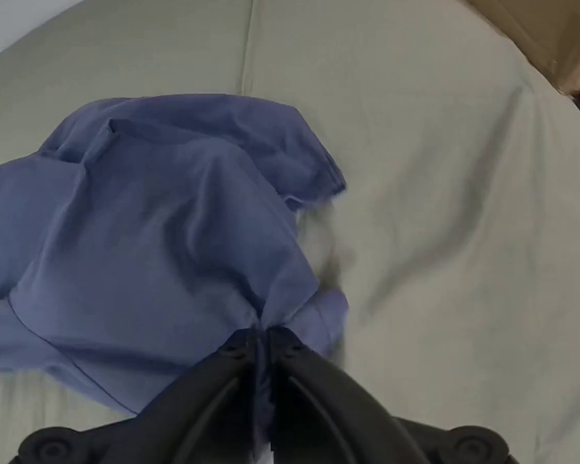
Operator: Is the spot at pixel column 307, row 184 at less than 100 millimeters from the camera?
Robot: no
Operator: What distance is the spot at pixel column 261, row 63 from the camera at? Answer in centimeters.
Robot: 24.1 centimeters
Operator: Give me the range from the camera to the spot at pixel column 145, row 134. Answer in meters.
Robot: 0.174 meters
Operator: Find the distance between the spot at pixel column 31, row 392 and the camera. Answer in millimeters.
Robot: 146 millimeters
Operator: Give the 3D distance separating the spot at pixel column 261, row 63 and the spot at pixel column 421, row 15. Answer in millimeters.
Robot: 218 millimeters
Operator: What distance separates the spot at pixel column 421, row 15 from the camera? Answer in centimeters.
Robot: 26.9 centimeters
